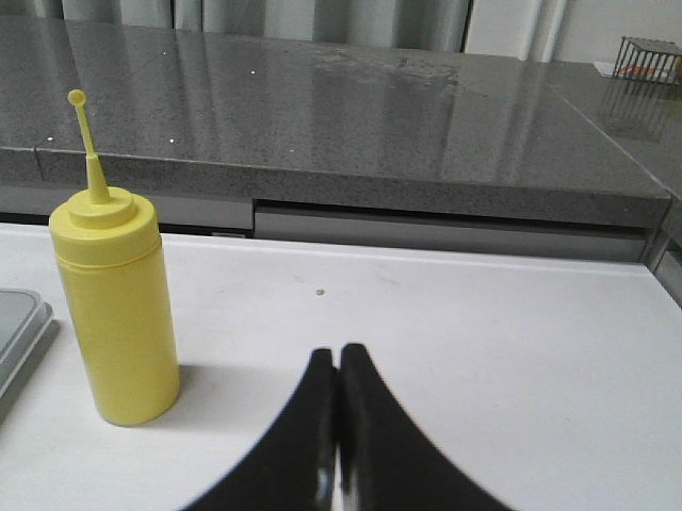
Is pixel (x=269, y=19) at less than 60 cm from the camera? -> No
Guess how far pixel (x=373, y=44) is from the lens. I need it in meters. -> 1.100 m
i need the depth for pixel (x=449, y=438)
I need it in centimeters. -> 39.8 cm
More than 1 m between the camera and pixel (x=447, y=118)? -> No
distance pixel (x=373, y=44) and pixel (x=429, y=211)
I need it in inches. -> 25.5 in
